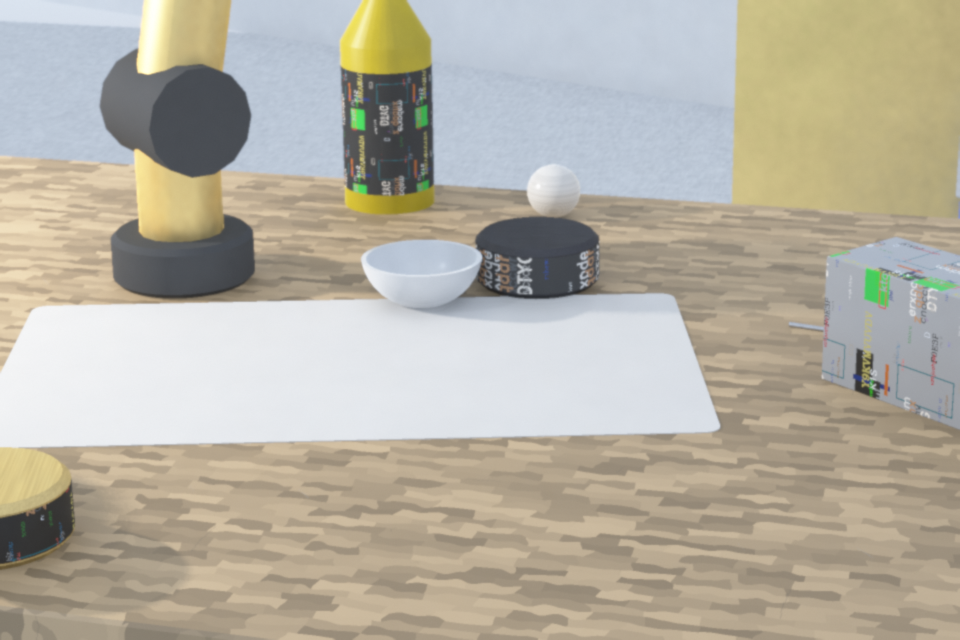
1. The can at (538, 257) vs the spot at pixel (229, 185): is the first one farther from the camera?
Nope
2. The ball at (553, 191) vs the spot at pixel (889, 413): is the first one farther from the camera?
Yep
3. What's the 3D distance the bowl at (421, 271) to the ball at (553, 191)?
0.6 feet
